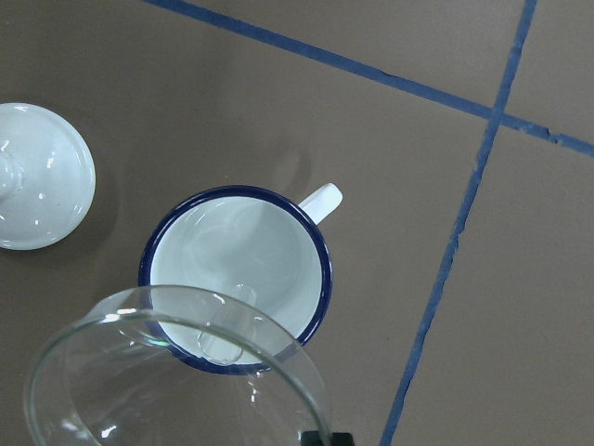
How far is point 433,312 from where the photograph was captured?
0.366 m

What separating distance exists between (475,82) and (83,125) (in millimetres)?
314

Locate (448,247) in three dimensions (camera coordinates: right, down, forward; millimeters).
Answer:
(127, 19, 362)

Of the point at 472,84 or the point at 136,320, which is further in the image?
the point at 472,84

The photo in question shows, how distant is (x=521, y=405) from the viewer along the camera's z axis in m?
0.378

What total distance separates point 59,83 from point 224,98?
4.94 inches

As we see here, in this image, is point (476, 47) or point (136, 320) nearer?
point (136, 320)

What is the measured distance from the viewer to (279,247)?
335 millimetres

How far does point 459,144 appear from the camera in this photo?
355mm

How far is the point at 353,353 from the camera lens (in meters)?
0.363

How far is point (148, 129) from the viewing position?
0.337 m

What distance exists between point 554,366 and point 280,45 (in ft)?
1.178

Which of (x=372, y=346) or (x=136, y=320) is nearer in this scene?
(x=136, y=320)

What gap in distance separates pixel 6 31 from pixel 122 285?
212mm

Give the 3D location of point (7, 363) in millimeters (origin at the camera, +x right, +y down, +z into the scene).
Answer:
(-231, 111, 342)

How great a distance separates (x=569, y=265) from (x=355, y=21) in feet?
0.898

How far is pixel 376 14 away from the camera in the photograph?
0.342 m

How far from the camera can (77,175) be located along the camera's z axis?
32.5cm

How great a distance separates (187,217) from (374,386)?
220 millimetres

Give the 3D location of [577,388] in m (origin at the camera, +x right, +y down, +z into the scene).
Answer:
(0.249, 0.146, 0.380)

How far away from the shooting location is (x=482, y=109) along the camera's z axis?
35.5 centimetres

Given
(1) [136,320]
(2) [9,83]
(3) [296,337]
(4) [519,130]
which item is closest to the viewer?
(1) [136,320]

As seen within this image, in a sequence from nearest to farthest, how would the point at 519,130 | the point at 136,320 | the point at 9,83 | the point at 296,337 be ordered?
the point at 136,320, the point at 296,337, the point at 9,83, the point at 519,130
